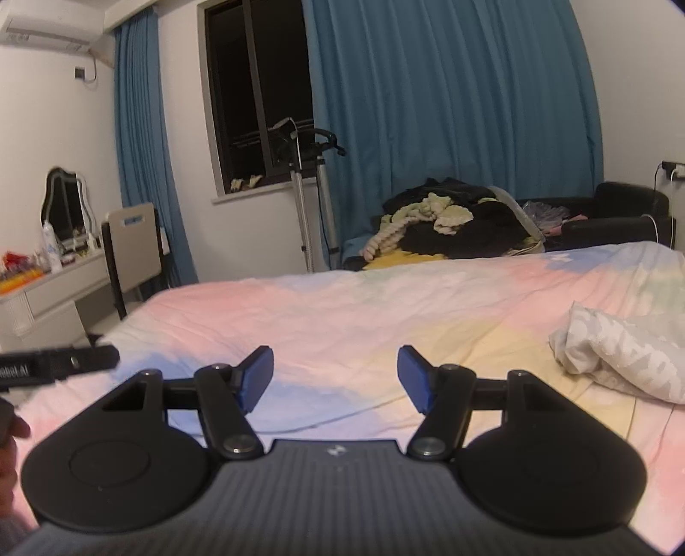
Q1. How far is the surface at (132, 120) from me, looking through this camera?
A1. approximately 159.9 centimetres

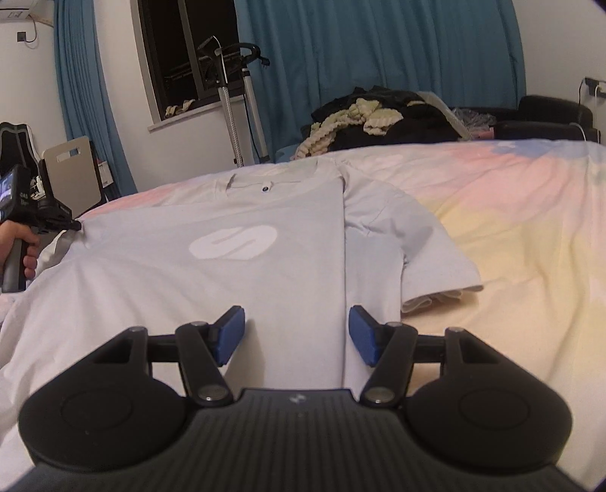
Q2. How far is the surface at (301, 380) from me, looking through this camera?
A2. approximately 14.6 centimetres

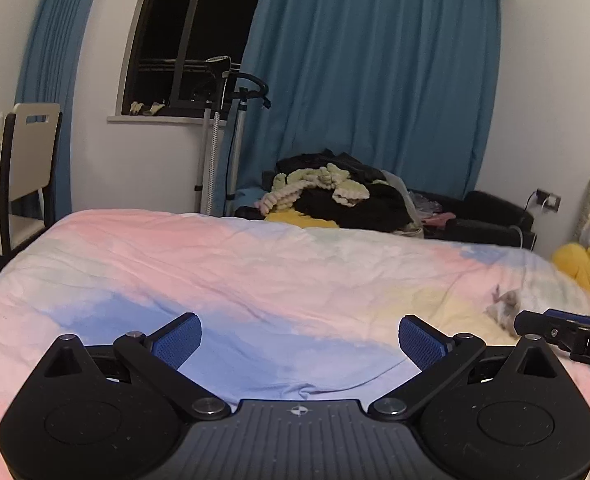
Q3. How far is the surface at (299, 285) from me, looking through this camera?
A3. approximately 49.3 centimetres

